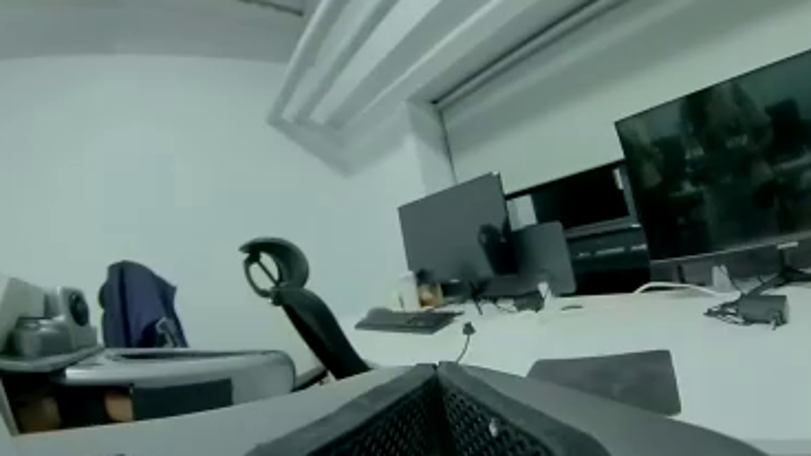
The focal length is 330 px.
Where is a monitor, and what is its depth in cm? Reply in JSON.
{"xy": [457, 228], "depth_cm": 121.8}
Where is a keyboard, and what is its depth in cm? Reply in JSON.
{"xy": [384, 318], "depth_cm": 121.0}
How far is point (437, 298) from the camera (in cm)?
140.9
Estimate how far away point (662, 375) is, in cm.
41.9
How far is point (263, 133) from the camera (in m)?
1.954
